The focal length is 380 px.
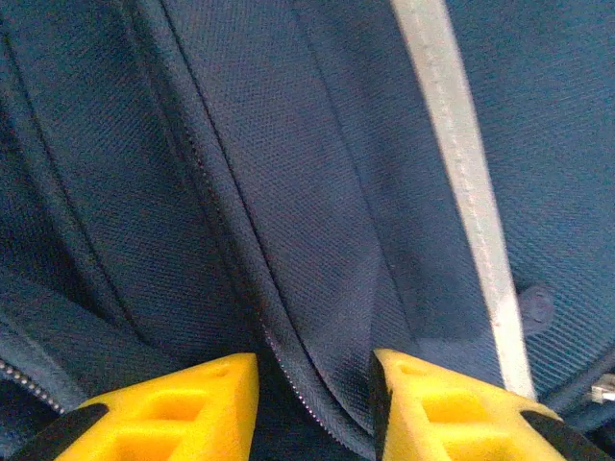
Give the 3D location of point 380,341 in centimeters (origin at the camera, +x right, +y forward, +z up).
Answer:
(2.1, 10.4, -3.0)

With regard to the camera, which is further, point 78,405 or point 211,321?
point 211,321

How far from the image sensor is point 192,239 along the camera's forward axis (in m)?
0.095

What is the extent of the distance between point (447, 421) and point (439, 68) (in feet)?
0.294

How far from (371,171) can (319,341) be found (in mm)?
48

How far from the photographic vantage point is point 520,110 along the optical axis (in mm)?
111

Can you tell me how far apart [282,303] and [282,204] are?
0.076 ft

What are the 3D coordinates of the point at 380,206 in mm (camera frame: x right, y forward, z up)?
(22, 107, 7)

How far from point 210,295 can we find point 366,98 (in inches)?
2.67

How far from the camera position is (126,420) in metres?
0.062

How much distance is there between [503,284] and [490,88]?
0.190ft

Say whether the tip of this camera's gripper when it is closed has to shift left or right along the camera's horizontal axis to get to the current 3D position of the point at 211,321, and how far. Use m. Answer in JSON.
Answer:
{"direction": "left", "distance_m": 0.024}

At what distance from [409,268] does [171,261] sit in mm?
66

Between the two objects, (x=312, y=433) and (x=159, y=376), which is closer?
(x=159, y=376)

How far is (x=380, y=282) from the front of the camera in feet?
0.349

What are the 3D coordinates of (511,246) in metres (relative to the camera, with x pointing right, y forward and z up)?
(0.063, 0.113, -0.004)

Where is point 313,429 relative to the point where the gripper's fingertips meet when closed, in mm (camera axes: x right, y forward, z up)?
(2, 9, -19)

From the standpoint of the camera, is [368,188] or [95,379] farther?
[368,188]

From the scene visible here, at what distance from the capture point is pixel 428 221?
0.360 feet

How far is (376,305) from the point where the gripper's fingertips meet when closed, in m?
0.026

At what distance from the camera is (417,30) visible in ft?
0.342

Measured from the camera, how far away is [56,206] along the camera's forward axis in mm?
87

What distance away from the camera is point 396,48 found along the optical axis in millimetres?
105

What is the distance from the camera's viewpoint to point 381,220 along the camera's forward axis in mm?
107

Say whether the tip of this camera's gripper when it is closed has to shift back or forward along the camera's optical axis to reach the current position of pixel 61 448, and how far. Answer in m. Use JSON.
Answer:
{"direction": "back", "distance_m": 0.038}
